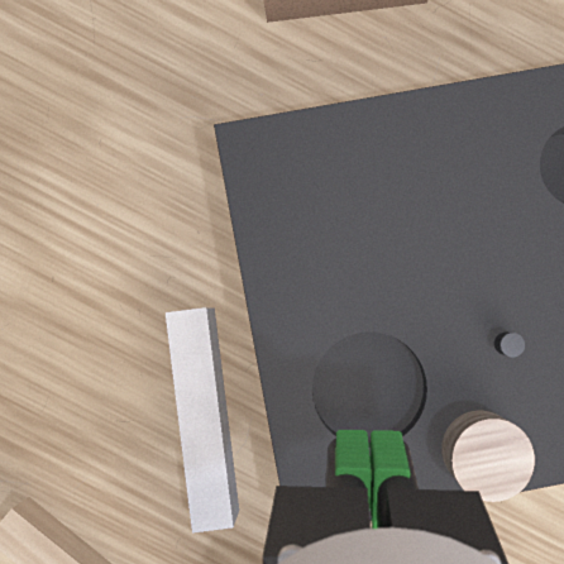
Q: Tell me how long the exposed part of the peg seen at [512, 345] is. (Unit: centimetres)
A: around 0.9 cm
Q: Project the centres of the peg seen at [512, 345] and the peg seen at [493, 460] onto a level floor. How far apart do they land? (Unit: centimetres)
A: around 4.2 cm
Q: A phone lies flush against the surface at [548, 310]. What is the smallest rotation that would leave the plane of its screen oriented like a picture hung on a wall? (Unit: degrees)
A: around 90 degrees
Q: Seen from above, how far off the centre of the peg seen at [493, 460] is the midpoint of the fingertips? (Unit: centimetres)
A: around 4.9 cm
